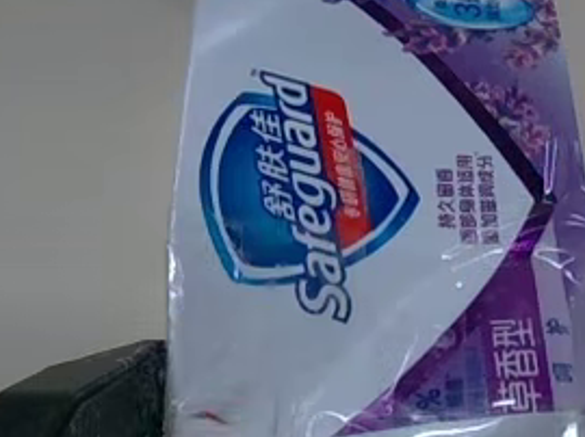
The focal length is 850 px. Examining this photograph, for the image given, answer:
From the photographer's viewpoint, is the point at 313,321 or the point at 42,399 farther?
the point at 313,321

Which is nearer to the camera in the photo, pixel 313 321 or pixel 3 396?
pixel 3 396

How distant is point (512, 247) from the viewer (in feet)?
0.39

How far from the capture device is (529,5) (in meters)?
0.15

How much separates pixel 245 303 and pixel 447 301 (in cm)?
2.7

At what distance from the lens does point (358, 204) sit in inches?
4.80

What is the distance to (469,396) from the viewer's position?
104mm

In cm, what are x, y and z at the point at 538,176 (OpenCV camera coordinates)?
(3.7, -0.6, 12.6)

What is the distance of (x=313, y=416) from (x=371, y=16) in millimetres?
71

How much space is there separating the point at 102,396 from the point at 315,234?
46 mm

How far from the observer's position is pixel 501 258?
116 mm

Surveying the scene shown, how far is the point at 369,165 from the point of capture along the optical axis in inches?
4.96

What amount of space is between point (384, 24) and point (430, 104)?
0.058 ft

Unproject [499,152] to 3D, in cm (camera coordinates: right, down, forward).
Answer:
(3.2, -1.0, 12.9)

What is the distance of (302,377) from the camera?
0.348 feet

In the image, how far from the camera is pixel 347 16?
14.3 centimetres

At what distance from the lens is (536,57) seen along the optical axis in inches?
5.60

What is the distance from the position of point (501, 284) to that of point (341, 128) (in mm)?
34

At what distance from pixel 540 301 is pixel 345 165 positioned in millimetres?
34

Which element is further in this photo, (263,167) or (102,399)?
(263,167)

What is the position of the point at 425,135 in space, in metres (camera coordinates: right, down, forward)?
(0.020, -0.013, 0.130)
